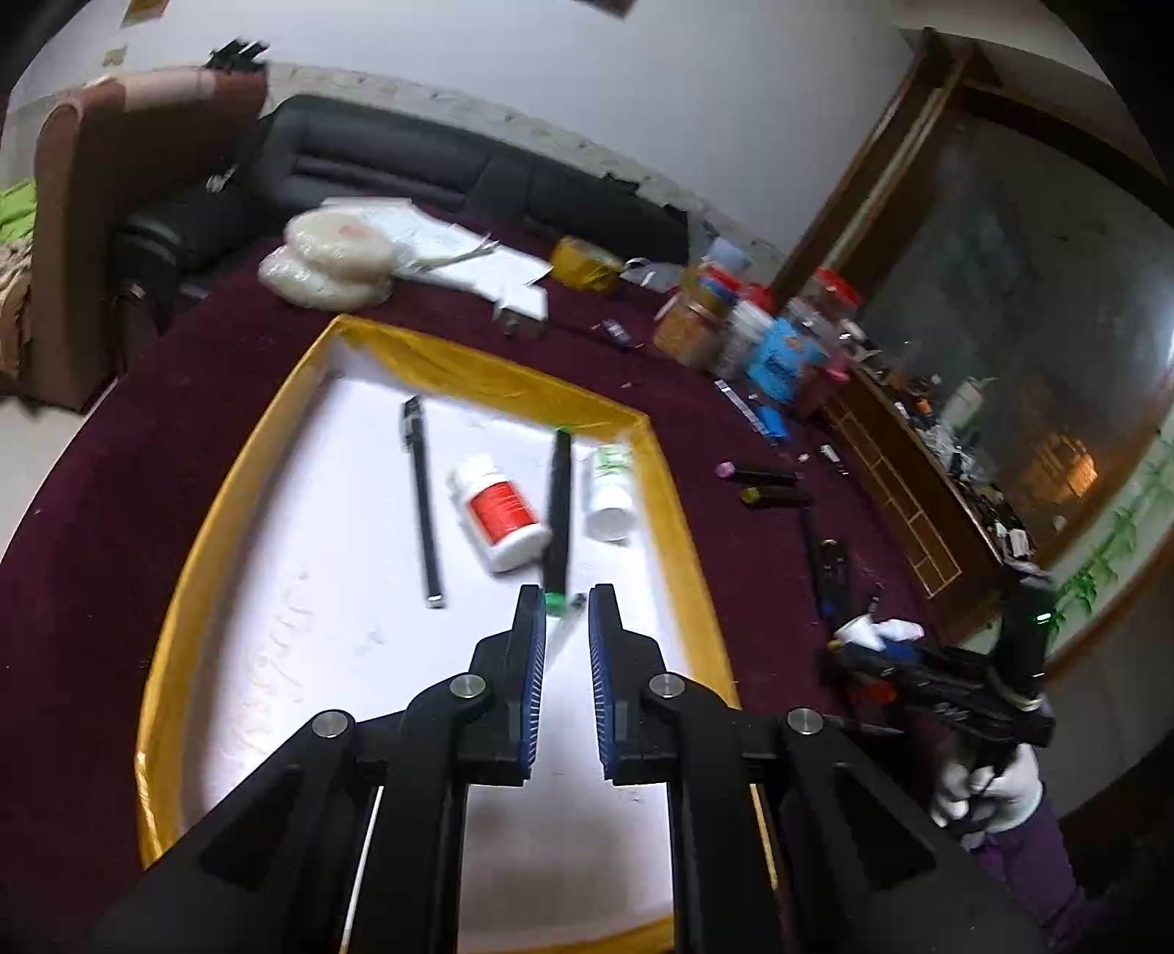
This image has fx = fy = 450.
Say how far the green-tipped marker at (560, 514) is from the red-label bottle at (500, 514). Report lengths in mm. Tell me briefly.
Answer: Roughly 50 millimetres.
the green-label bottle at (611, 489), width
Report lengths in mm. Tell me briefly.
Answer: My estimate is 27 millimetres.
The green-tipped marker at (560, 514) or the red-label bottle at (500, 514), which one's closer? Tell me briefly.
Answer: The red-label bottle sits closer.
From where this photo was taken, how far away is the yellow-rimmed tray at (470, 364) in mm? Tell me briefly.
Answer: About 281 millimetres from the camera.
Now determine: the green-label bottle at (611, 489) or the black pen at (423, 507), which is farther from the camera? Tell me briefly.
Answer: The green-label bottle is deeper.
